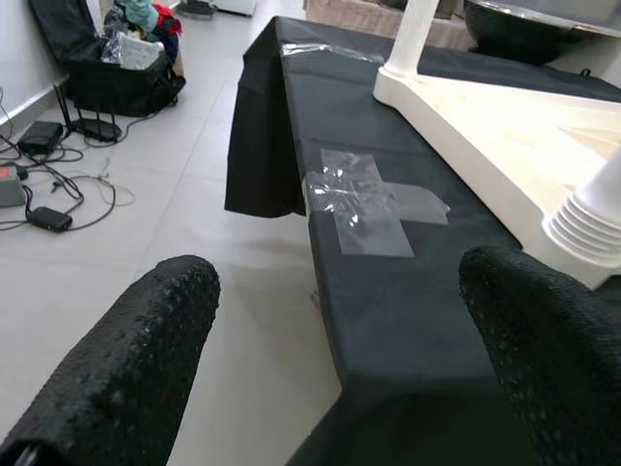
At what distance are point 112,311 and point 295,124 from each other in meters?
0.39

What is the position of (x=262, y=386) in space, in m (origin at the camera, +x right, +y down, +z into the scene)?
(-0.123, 0.358, 0.898)

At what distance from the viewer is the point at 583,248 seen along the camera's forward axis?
0.28 meters

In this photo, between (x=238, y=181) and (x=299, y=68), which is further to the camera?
(x=238, y=181)

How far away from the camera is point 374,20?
4.124ft

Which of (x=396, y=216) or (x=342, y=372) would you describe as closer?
(x=342, y=372)

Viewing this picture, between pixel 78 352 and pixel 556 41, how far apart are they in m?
1.26

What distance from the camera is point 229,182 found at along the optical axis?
41.83 inches

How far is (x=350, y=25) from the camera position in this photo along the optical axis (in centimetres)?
126.3

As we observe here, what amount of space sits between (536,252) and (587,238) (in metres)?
0.04

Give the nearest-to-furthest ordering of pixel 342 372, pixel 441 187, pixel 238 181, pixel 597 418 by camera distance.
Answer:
1. pixel 597 418
2. pixel 342 372
3. pixel 441 187
4. pixel 238 181

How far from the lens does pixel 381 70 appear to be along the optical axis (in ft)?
1.76

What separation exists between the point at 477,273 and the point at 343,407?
0.469 ft

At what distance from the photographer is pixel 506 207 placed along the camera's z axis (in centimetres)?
35.8

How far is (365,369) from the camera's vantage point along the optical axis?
210mm

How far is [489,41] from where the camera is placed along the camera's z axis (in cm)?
105.8

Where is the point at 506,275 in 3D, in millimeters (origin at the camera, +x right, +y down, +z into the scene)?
(40, 9, 83)

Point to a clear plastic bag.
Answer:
(364, 199)
